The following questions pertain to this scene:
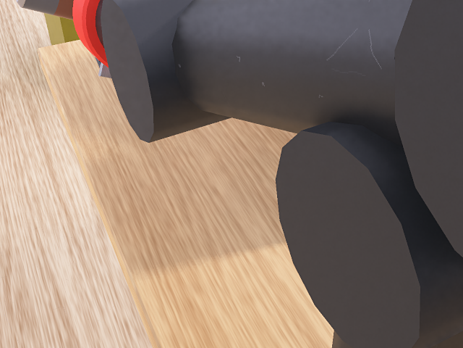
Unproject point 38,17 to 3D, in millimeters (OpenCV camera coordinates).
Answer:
(-882, -716, 2802)

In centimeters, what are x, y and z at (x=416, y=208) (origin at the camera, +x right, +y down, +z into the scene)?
(5.1, 0.9, 16.8)

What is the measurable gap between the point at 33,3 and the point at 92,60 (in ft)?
0.58

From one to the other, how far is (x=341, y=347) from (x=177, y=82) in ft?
0.49

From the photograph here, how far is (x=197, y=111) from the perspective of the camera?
0.32m

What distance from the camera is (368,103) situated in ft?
0.59

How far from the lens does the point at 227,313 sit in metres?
0.43

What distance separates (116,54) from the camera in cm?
34.1

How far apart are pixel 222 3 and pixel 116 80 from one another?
4.33 inches

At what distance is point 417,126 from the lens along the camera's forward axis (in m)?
0.15

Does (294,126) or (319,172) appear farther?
(294,126)

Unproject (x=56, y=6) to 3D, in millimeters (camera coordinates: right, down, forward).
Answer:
(-162, -155, 570)

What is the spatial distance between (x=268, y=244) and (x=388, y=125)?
31.6 cm

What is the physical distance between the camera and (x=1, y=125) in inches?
82.68

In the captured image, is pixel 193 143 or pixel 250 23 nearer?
pixel 250 23

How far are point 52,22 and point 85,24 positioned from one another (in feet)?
6.47

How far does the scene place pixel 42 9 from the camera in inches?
22.53

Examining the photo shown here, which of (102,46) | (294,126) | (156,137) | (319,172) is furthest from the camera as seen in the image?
(102,46)

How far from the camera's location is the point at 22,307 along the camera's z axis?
4.823 ft

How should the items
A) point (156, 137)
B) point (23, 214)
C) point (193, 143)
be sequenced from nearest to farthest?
1. point (156, 137)
2. point (193, 143)
3. point (23, 214)

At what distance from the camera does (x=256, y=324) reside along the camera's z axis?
424 millimetres

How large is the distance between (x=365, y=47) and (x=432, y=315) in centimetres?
7.8
